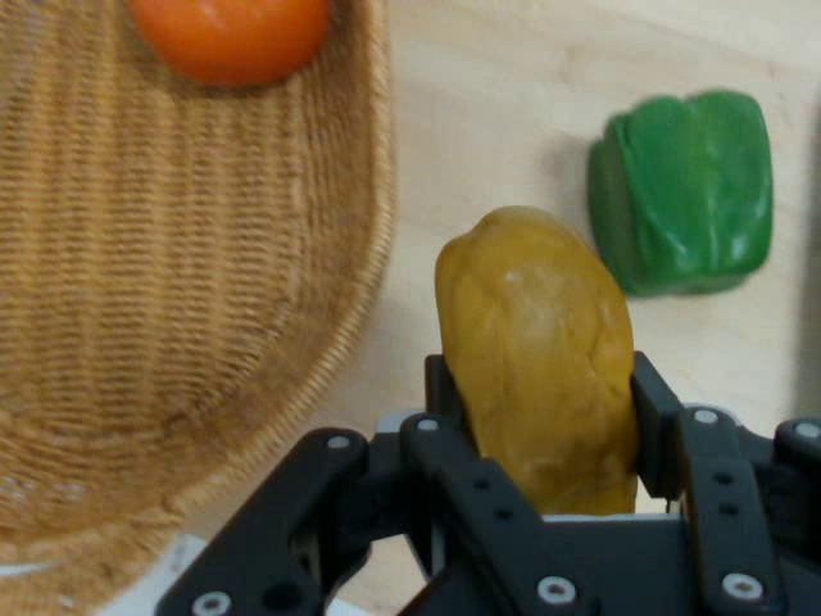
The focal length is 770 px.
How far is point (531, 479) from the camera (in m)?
0.164
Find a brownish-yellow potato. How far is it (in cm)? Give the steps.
Position in the image: (539, 353)
Opposite edges: (452, 373), (634, 351)
Apparent size = sqrt((634 - 452)^2 + (373 - 351)^2) = 183 px
Real size: about 4.2 cm
Distance = focal length * real size / apparent size = 770 * 4.2 / 183 = 17.7 cm
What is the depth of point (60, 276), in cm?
36.2
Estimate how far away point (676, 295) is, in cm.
35.5
